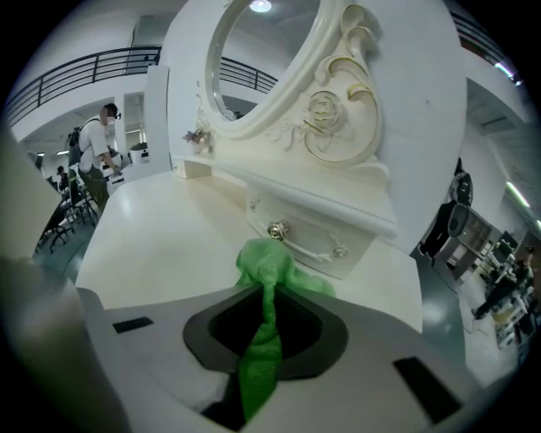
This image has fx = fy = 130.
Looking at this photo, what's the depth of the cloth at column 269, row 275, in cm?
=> The cloth at column 269, row 275 sits about 10.7 centimeters away.
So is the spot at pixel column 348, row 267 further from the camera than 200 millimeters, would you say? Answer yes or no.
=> no
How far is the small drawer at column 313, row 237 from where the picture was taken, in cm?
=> Somewhere near 12.4 centimeters.
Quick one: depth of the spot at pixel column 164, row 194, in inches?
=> That's 11.9 inches.
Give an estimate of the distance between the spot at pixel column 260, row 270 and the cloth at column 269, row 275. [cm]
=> Just about 0.9 centimeters.
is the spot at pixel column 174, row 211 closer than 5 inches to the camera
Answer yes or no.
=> no
